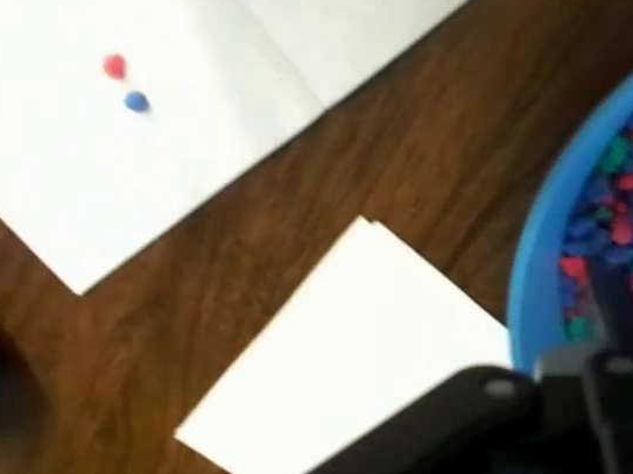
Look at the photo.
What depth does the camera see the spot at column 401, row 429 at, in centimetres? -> About 11.1 centimetres.
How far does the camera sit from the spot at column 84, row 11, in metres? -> About 0.273 metres.
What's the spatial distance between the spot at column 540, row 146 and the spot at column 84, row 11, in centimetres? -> About 14.1 centimetres.
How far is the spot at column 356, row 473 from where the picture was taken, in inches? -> About 4.1 inches.
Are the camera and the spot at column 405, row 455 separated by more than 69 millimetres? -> Yes.
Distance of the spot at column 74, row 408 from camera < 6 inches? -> No.
